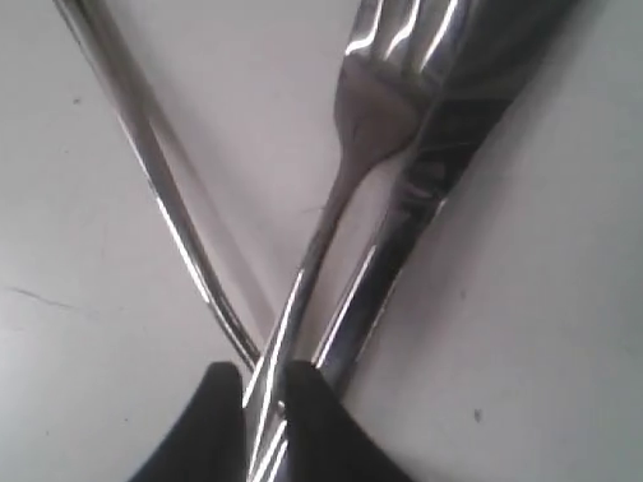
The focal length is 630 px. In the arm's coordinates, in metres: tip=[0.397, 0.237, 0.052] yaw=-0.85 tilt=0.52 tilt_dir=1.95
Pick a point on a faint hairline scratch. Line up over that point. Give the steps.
Faint hairline scratch: at (29, 293)
Where the gripper would land: (343, 379)
Error right in the image ≈ -0.123 m
Error up in the image ≈ 0.006 m
Image right, in the arm's axes = (cos(yaw), sin(yaw)) = (cos(-0.85), sin(-0.85)) = (0.660, -0.751)
Image up, in the arm's axes = (-sin(yaw), cos(yaw)) = (0.751, 0.660)
Move = error right × image right + error up × image up = -0.123 × (0.660, -0.751) + 0.006 × (0.751, 0.660) = (-0.077, 0.096) m
Goal = tip + move = (0.397, 0.237) + (-0.077, 0.096) = (0.320, 0.333) m
Distance to move = √((-0.077)² + 0.096²) = 0.123 m
Lined up before the move (within 0.02 m)? 0.123 ≥ 0.02, so no
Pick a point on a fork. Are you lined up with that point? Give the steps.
Fork: at (378, 103)
Where the gripper would land: (343, 379)
Error right in the image ≈ 0.005 m
Error up in the image ≈ 0.069 m
Image right, in the arm's axes = (cos(yaw), sin(yaw)) = (cos(-0.85), sin(-0.85)) = (0.660, -0.751)
Image up, in the arm's axes = (-sin(yaw), cos(yaw)) = (0.751, 0.660)
Move = error right × image right + error up × image up = 0.005 × (0.660, -0.751) + 0.069 × (0.751, 0.660) = (0.055, 0.042) m
Goal = tip + move = (0.397, 0.237) + (0.055, 0.042) = (0.452, 0.279) m
Distance to move = √(0.055² + 0.042²) = 0.069 m
Lined up (within 0.02 m)? 0.069 ≥ 0.02, so no
